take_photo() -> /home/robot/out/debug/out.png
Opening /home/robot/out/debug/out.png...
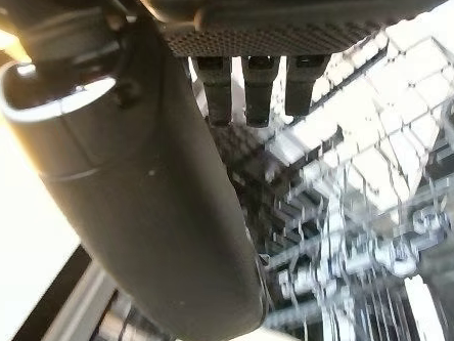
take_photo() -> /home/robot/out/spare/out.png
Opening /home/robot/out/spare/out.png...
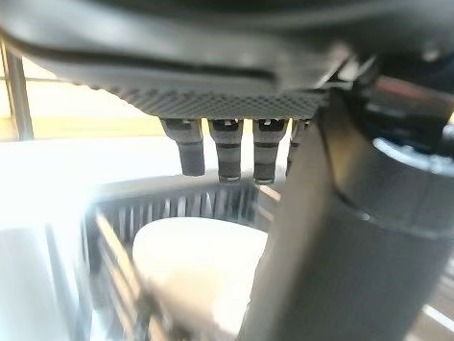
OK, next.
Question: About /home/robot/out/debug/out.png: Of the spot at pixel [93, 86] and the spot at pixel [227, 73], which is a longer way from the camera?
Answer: spot at pixel [227, 73]

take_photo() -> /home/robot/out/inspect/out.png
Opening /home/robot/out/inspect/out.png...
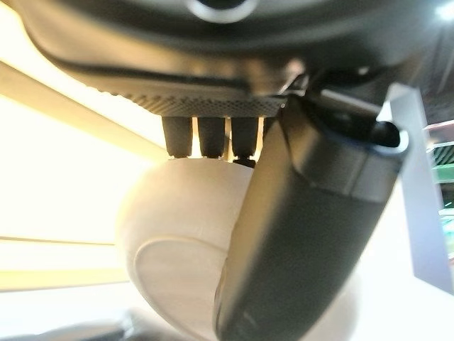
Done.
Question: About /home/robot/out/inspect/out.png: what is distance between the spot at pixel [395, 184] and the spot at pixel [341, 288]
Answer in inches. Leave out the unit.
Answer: 1.8

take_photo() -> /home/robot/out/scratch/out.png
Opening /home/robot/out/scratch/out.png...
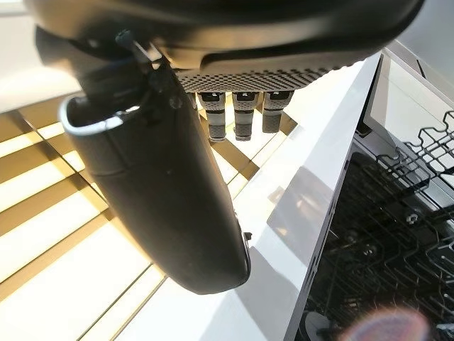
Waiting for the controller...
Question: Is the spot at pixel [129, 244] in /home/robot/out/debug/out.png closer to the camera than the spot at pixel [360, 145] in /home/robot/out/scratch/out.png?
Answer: yes

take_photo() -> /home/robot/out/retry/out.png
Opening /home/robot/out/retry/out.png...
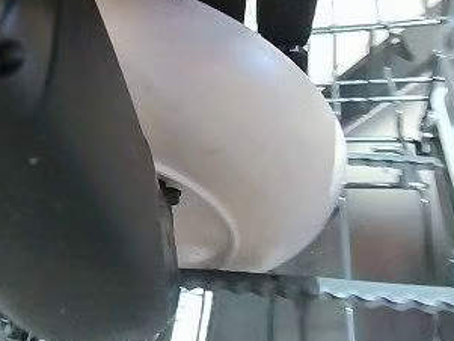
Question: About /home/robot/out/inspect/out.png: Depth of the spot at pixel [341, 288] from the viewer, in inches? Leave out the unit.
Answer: 3.3

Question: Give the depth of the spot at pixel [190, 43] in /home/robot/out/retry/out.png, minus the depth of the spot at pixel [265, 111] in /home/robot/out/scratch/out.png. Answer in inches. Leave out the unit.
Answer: -2.3

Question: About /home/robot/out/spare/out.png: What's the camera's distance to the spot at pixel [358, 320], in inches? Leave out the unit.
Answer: 2.2

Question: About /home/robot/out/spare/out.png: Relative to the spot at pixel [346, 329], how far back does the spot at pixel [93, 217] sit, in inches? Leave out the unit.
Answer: 9.9

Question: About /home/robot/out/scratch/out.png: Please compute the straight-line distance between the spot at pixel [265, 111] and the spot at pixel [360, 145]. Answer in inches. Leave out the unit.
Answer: 16.9

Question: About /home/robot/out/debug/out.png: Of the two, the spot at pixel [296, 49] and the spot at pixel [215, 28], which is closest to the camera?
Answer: spot at pixel [215, 28]

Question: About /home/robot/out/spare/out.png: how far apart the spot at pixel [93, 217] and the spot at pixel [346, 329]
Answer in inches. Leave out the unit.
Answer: 11.7

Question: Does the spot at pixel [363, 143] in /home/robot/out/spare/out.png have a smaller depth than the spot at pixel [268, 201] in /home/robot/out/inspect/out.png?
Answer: yes

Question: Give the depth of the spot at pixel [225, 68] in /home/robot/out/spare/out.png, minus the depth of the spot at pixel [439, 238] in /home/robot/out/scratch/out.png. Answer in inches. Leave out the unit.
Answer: -15.4

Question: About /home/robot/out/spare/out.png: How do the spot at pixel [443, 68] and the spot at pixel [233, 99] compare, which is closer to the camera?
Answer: spot at pixel [443, 68]

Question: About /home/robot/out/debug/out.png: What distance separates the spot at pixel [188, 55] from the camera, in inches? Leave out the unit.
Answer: 3.7

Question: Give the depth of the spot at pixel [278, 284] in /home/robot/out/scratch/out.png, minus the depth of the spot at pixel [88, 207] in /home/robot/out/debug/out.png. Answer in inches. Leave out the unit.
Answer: 4.2

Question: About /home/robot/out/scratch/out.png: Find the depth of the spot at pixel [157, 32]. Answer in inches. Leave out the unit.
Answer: 1.8

